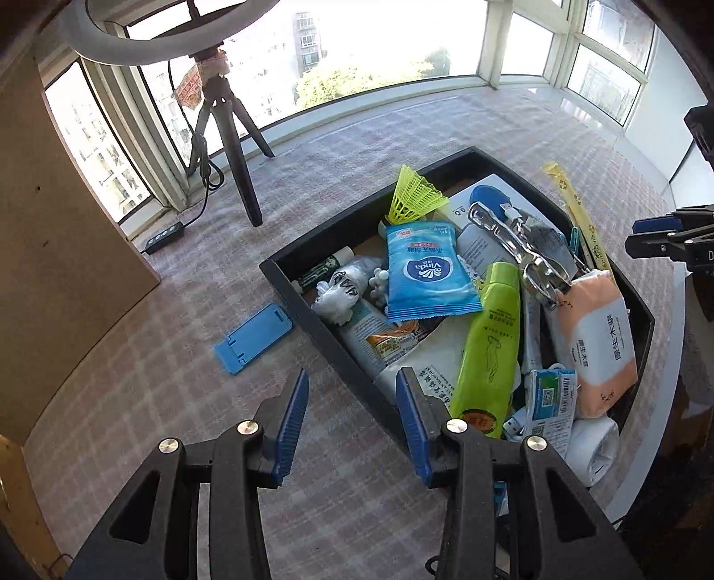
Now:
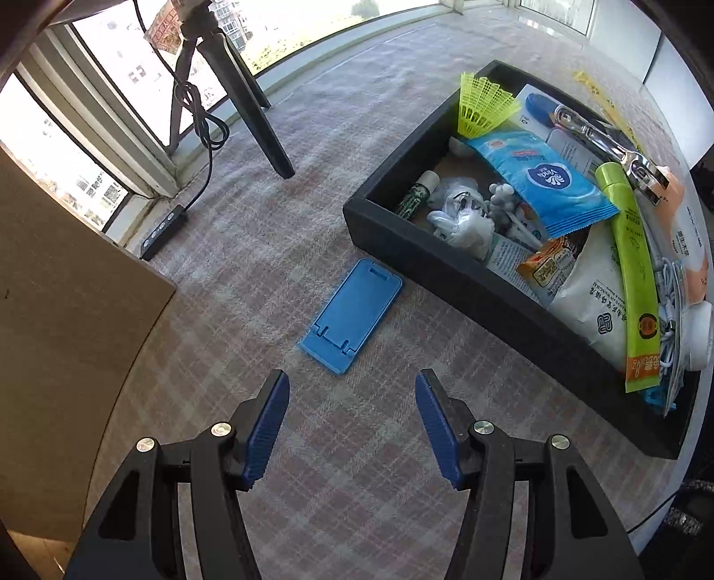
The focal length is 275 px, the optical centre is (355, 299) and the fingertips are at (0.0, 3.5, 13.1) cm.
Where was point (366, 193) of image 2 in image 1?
[277, 258]
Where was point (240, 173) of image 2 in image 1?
[227, 212]
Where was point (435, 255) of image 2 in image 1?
[298, 314]
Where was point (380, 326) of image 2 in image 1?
[266, 352]
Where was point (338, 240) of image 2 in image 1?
[264, 284]
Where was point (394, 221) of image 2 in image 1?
[282, 283]
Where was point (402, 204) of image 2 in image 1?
[312, 270]
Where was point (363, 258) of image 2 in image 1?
[274, 302]
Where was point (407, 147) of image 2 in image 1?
[323, 228]
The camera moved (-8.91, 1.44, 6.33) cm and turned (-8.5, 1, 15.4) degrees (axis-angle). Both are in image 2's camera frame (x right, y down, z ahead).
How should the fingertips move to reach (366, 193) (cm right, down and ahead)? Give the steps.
In image 1: (277, 258)
Lens distortion: small
Without the rotation = (277, 258) rotated by (8.5, -1, -15.4) degrees = (256, 239)
Disparity in x = 256 - 366 = -110 px
Pixels from centre = 256 - 355 = -99 px
Depth = (focal length × move right - pixels from centre × move ahead) / disparity = (275 × (-8.91) - (-99) × 6.33) / (-110) = (-2450.25 - (-626.67)) / (-110) = -1823.58 / (-110) = 16.6 cm
Right of the camera ≈ 0.7 cm
Down from the camera ≈ -6.7 cm
Offset = (right, down, depth) - fingertips = (0.7, -6.7, 16.6) - (0.0, 3.5, 13.1) = (0.7, -10.2, 3.5) cm
Would closing now pinch that exact spot? no
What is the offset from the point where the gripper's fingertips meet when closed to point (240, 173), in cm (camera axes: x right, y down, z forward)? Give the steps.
In image 1: (227, 212)
Lens distortion: too large to triangulate
Estimated depth ≈ 24.5 cm
Right of the camera ≈ -11.8 cm
Down from the camera ≈ -13.0 cm
Offset = (right, down, depth) - fingertips = (-11.8, -13.0, 24.5) - (0.0, 3.5, 13.1) = (-11.8, -16.5, 11.4) cm
Would closing now pinch that exact spot? no
